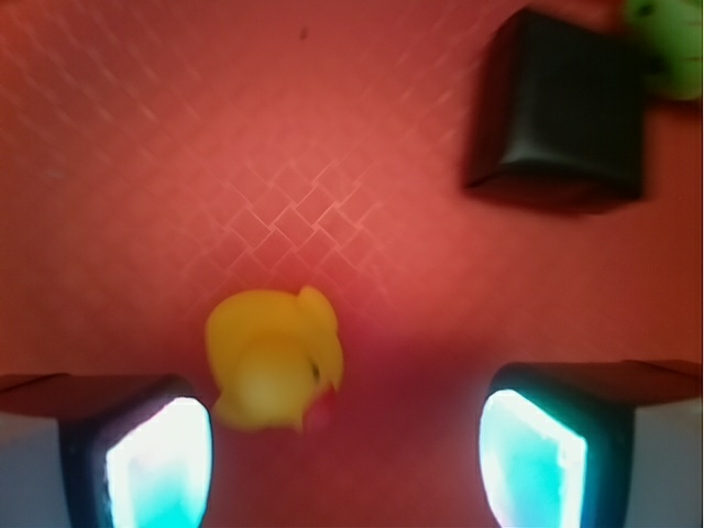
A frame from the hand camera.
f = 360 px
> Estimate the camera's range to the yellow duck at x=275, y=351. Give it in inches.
3 in
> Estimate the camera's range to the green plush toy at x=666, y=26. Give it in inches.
4 in
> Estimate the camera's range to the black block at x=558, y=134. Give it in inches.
3 in
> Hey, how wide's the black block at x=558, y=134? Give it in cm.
4 cm
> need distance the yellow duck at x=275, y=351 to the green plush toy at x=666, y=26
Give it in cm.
14 cm
